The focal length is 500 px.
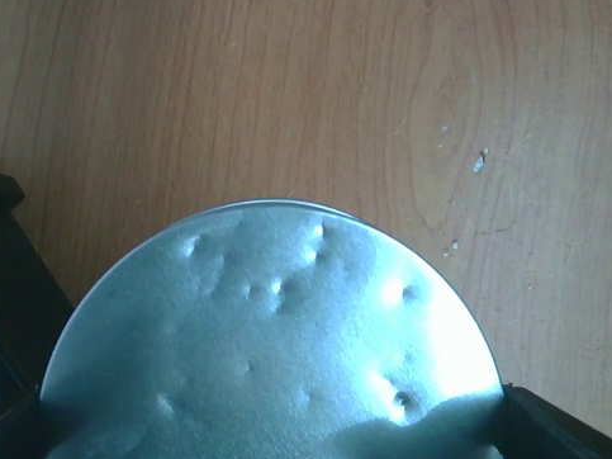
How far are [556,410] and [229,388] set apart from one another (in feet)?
0.17

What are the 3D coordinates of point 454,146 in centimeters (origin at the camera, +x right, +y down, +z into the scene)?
(5.9, -3.3, 20.3)

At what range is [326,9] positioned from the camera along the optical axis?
207mm

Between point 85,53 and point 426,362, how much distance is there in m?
0.19

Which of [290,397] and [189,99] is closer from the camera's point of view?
[290,397]

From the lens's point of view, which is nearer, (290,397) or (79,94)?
(290,397)

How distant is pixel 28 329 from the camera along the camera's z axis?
139 millimetres

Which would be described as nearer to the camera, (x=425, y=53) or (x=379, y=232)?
(x=379, y=232)

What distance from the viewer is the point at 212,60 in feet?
0.67

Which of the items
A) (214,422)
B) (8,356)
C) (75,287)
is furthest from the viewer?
(75,287)

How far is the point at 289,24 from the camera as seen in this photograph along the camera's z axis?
0.675ft

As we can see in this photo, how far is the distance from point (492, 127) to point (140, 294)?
0.17 metres

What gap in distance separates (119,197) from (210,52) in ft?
0.23

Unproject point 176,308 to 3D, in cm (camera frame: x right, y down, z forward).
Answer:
(-2.2, 1.4, 8.3)

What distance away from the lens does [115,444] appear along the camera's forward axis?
78mm

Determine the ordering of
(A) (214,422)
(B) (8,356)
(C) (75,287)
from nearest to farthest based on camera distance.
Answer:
(A) (214,422) < (B) (8,356) < (C) (75,287)

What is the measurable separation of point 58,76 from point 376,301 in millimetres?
181

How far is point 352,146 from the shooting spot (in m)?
0.20

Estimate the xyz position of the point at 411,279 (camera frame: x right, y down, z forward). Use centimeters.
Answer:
(1.8, 0.9, 8.7)

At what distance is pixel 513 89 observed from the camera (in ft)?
0.68

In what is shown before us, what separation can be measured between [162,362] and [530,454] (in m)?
0.06

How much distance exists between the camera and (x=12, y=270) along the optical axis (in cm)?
15.8

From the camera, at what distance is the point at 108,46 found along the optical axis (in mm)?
203
